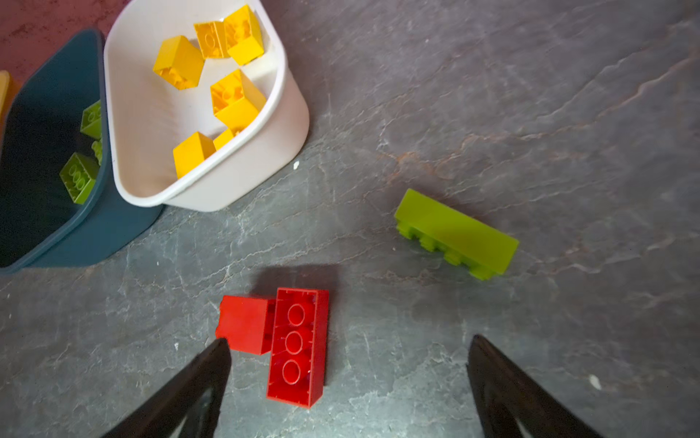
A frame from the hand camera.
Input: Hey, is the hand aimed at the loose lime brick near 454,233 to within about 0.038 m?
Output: No.
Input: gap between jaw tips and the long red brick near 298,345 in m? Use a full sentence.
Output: The fingertips are 0.083 m from the long red brick near 298,345.
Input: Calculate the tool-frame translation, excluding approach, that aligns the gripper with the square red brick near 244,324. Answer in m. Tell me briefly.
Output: You'd move 0.068 m to the left and 0.053 m down.
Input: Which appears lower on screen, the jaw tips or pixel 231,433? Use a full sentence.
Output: In the shot, pixel 231,433 appears lower than the jaw tips.
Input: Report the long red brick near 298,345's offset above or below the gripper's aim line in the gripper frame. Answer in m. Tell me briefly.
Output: Go 0.060 m down.
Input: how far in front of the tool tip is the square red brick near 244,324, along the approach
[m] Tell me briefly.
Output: 0.058 m or so.
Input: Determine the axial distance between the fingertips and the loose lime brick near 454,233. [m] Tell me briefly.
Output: 0.056 m from the fingertips.
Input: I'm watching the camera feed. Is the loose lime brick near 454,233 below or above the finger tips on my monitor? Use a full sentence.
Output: In the image, the loose lime brick near 454,233 is above the finger tips.
